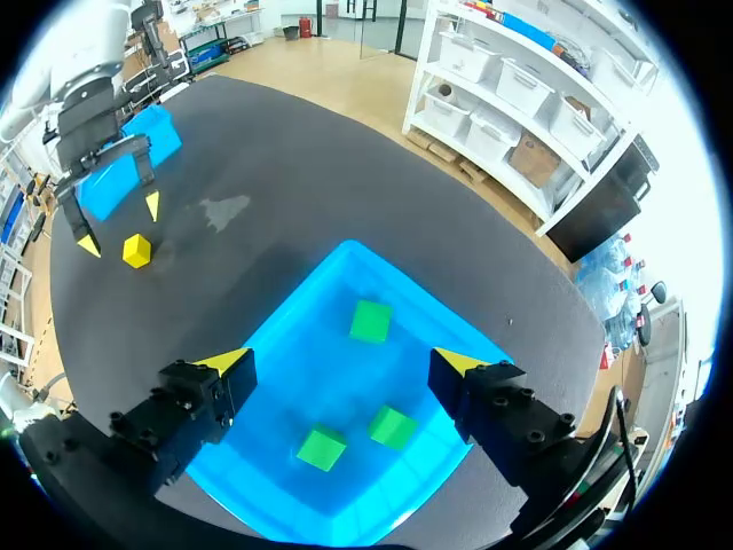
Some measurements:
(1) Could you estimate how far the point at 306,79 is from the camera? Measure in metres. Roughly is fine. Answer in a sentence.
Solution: The point at 306,79 has a depth from the camera of 1.70 m.
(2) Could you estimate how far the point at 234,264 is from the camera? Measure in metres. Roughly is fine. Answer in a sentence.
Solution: The point at 234,264 has a depth from the camera of 0.25 m.
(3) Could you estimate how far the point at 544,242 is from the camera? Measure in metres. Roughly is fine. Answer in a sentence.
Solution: The point at 544,242 has a depth from the camera of 1.15 m.
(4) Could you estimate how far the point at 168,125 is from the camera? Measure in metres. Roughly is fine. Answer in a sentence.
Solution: The point at 168,125 has a depth from the camera of 0.27 m.
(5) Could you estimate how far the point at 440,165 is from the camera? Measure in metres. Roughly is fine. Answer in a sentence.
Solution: The point at 440,165 has a depth from the camera of 1.32 m.
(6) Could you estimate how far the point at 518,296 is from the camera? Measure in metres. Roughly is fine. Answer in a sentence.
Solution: The point at 518,296 has a depth from the camera of 0.24 m.
